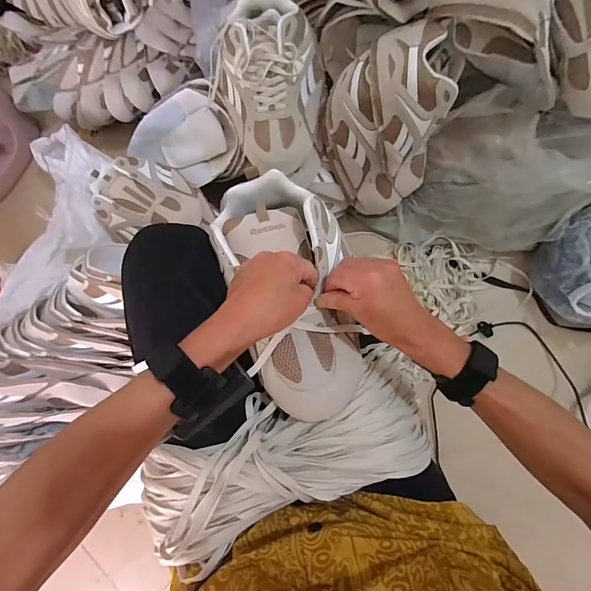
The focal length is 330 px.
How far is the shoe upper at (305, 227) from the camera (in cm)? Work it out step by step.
Endpoints: (257, 177), (327, 419)
Physical span: about 26.2 cm
Span in pixels = sqrt((327 - 257)^2 + (419 - 177)^2) = 252 px
Distance = focal length * physical span / span in pixels = 330 * 26.2 / 252 = 34.3 cm
